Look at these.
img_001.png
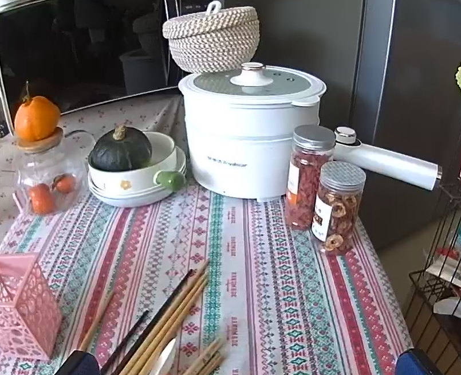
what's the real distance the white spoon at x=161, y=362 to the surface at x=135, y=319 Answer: 7.7 cm
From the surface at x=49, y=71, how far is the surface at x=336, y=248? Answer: 59.4 cm
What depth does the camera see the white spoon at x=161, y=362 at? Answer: 31.2 cm
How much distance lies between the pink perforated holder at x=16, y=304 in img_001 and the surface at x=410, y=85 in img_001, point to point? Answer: 73.0 cm
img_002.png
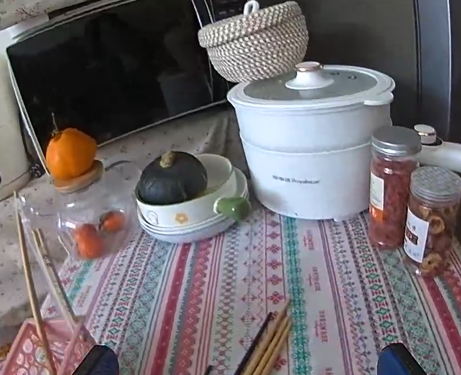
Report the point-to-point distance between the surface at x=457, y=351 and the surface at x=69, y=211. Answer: 52.6 cm
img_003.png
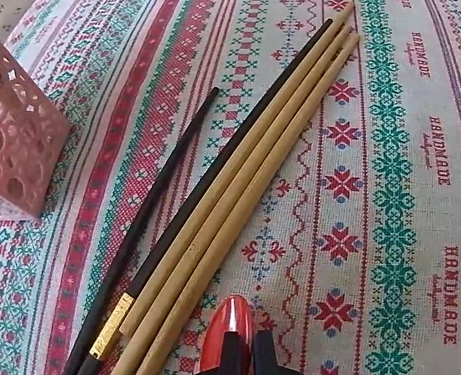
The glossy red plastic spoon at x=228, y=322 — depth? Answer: 12.0 cm
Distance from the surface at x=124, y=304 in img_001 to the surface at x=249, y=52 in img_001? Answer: 44.6 cm
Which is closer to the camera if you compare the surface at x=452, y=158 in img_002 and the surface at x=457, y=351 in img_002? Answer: The surface at x=457, y=351 in img_002
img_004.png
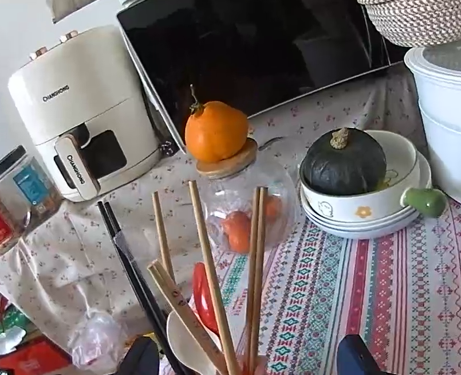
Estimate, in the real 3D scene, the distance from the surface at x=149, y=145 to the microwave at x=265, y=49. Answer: 26.9 cm
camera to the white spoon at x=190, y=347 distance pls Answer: 22.4 cm
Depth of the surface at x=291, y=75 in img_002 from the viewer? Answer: 52.7 cm
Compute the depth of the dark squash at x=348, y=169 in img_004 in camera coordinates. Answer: 37.2 cm
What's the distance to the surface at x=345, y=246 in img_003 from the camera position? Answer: 13.6 cm
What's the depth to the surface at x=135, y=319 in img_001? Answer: 37.4 cm
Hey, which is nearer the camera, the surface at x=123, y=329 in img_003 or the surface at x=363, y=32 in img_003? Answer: The surface at x=123, y=329 in img_003
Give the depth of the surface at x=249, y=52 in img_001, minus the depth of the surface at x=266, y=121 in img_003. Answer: 41.5 cm
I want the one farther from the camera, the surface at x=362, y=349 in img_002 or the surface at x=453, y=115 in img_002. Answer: The surface at x=453, y=115 in img_002
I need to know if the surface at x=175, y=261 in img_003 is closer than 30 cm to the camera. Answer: Yes
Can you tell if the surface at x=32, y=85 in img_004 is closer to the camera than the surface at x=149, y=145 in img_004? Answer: Yes
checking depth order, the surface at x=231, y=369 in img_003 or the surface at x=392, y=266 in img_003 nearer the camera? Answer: The surface at x=231, y=369 in img_003
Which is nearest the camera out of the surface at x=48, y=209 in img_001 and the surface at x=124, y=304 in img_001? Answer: The surface at x=124, y=304 in img_001
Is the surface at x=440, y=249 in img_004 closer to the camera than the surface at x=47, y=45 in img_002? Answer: Yes
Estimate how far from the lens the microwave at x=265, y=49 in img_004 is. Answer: 50.6 cm
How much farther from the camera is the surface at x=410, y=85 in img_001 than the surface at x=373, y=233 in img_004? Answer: 25.2 cm
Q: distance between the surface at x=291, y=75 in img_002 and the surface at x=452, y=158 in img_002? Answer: 26.8 cm
